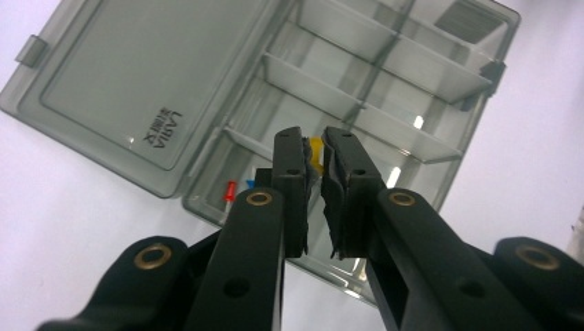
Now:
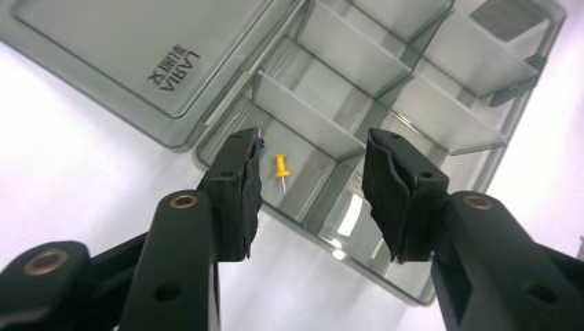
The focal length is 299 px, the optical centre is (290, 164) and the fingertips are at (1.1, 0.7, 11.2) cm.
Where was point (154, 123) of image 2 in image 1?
[152, 177]
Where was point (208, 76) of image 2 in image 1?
[190, 131]
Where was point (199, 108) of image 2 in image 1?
[185, 160]
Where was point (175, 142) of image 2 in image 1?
[168, 192]
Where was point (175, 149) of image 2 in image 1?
[168, 199]
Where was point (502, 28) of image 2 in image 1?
[467, 32]
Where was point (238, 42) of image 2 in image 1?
[212, 96]
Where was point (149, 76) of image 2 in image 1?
[144, 137]
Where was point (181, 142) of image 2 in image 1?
[172, 192]
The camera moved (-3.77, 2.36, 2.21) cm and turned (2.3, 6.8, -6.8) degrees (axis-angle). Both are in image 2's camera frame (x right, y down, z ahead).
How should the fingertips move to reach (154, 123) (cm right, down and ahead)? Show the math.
Match in image 1: (152, 177)
Lens distortion: small
With the camera's turn undone = (152, 177) rotated by (-2.3, -6.8, 6.8) degrees = (105, 171)
Disparity in x = 105 − 154 = -49 px
Pixels from centre = 105 − 290 = -185 px
Depth = (focal length × move right − pixels from centre × move ahead) ÷ disparity = (299 × (-3.77) − (-185) × 2.21) ÷ (-49) = (-1127.23 − (-408.85)) ÷ (-49) = -718.38 ÷ (-49) = 14.7 cm
Right of the camera = (x − centre x) × depth ÷ focal length = (154 − 290) × 14.7 ÷ 299 = -6.7 cm
Down from the camera = (y − centre y) × depth ÷ focal length = (123 − 164) × 14.7 ÷ 299 = -2.0 cm
From the fingertips = (right, down, depth) − fingertips = (-6.7, -2.0, 14.7) − (1.1, 0.7, 11.2) = (-7.8, -2.7, 3.5) cm
Is that point where the fingertips would close? no
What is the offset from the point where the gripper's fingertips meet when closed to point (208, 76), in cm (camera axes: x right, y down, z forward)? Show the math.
Match in image 1: (190, 131)
Lens distortion: small
With the camera's turn undone = (190, 131) rotated by (-2.3, -6.8, 6.8) degrees = (154, 128)
Disparity in x = 154 − 208 = -54 px
Pixels from centre = 154 − 290 = -136 px
Depth = (focal length × move right − pixels from centre × move ahead) ÷ disparity = (299 × (-3.77) − (-136) × 2.21) ÷ (-54) = (-1127.23 − (-300.56)) ÷ (-54) = -826.67 ÷ (-54) = 15.3 cm
Right of the camera = (x − centre x) × depth ÷ focal length = (208 − 290) × 15.3 ÷ 299 = -4.2 cm
Down from the camera = (y − centre y) × depth ÷ focal length = (76 − 164) × 15.3 ÷ 299 = -4.5 cm
From the fingertips = (right, down, depth) − fingertips = (-4.2, -4.5, 15.3) − (1.1, 0.7, 11.2) = (-5.3, -5.2, 4.1) cm
Is that point where the fingertips would close? no
